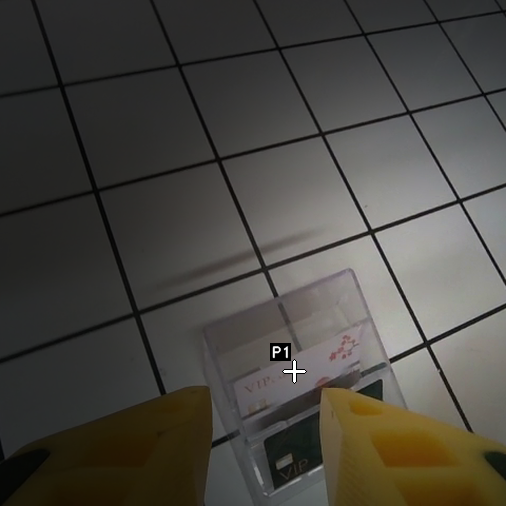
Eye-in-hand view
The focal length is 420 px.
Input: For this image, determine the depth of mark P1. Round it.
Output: 25 cm
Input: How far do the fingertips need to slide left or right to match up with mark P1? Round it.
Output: right: 2 cm
